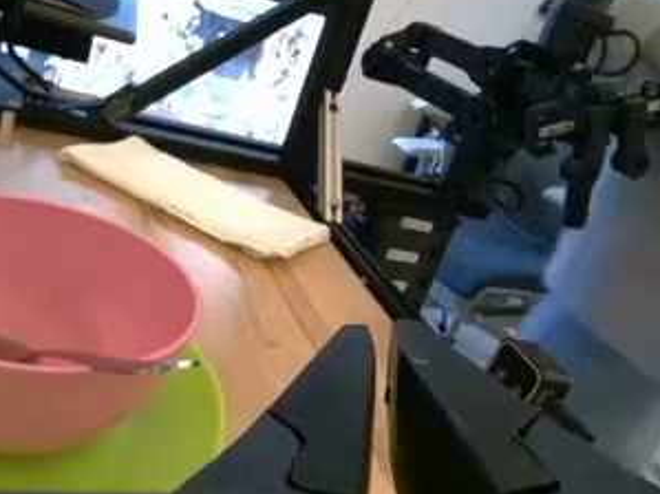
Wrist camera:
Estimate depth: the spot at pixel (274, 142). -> 873 mm
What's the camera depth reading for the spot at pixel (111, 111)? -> 753 mm
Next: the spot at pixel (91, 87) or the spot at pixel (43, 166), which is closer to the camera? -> the spot at pixel (43, 166)
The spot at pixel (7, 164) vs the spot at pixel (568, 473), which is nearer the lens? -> the spot at pixel (568, 473)
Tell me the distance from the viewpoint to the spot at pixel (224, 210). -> 661 mm
